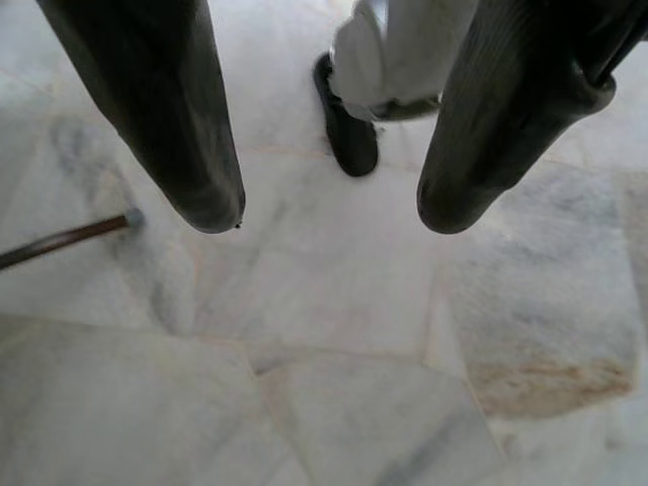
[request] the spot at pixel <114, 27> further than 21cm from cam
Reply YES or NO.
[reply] NO
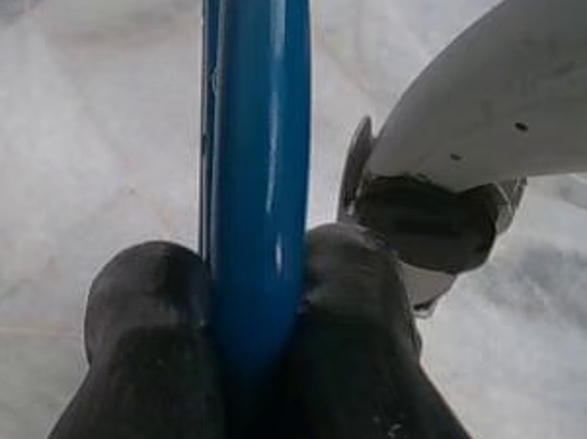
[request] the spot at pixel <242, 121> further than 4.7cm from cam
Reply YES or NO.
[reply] YES
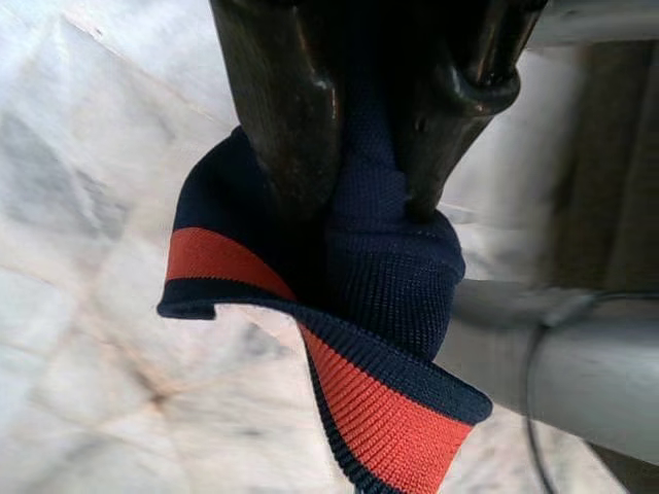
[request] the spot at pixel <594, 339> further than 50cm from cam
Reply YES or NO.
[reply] NO
